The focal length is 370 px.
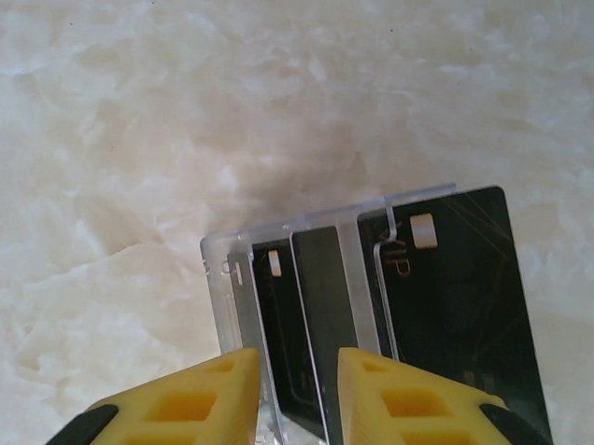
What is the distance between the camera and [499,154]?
220mm

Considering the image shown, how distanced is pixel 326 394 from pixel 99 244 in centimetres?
14.8

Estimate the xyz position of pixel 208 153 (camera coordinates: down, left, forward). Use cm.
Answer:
(-4.0, 5.1, 21.2)

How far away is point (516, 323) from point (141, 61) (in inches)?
8.80

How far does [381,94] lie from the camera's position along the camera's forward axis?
21.8cm

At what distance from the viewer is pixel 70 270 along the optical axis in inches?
8.08

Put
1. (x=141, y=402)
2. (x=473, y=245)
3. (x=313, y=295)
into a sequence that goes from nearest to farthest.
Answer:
(x=141, y=402) → (x=473, y=245) → (x=313, y=295)

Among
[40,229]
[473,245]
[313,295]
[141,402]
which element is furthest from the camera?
[40,229]

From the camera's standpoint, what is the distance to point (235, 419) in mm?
64

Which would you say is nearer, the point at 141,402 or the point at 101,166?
the point at 141,402

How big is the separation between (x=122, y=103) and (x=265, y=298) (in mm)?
141

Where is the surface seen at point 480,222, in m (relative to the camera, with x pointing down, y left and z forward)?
(0.000, -0.055, 0.110)

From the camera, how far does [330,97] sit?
0.216 metres

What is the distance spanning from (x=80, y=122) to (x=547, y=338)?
30.2 centimetres

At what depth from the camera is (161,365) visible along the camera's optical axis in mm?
206

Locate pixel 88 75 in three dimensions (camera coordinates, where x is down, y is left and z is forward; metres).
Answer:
(-0.085, 0.120, 0.210)

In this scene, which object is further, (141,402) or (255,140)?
(255,140)

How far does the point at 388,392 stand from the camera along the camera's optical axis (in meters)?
0.070

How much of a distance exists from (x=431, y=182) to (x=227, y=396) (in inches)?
7.29

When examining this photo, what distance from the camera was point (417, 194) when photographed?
0.217 meters

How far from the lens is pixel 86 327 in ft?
0.670

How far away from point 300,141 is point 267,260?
8.3 centimetres

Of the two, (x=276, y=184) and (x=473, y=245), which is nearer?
(x=473, y=245)
